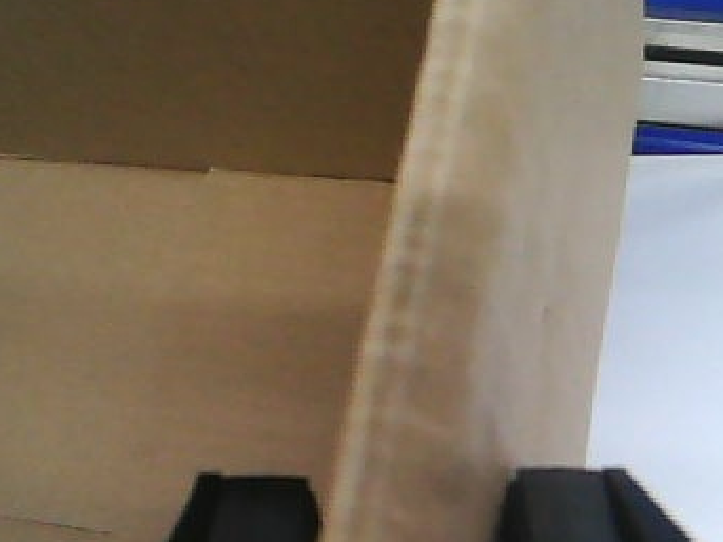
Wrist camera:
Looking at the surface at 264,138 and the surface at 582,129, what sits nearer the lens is the surface at 582,129.
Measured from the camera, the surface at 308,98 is 32 centimetres away.
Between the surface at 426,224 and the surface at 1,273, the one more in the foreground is the surface at 426,224.
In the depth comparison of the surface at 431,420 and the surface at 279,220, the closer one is the surface at 431,420.
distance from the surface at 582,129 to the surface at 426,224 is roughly 7 centimetres
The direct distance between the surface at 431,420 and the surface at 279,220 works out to 30 centimetres.
